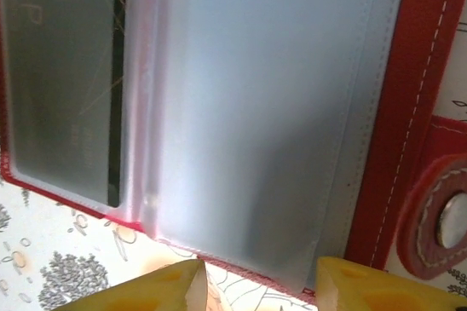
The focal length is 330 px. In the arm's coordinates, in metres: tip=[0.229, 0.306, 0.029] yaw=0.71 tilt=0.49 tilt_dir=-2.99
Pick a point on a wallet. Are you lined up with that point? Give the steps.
Wallet: at (225, 99)
Going straight down, the gripper lands at: (272, 258)
Offset right in the picture ≈ -0.014 m
Offset up in the picture ≈ 0.048 m
Picture right, in the arm's axes = (cos(yaw), sin(yaw)) = (cos(0.71), sin(0.71)) = (0.758, 0.652)
Picture up, in the arm's axes = (-sin(yaw), cos(yaw)) = (-0.652, 0.758)
Move = offset right × picture right + offset up × picture up = -0.014 × (0.758, 0.652) + 0.048 × (-0.652, 0.758) = (-0.042, 0.027) m
Target = tip + move = (0.229, 0.306) + (-0.042, 0.027) = (0.187, 0.333) m
Length of the move = √((-0.042)² + 0.027²) = 0.050 m
Lined up (within 0.02 m)? 0.050 ≥ 0.02, so no
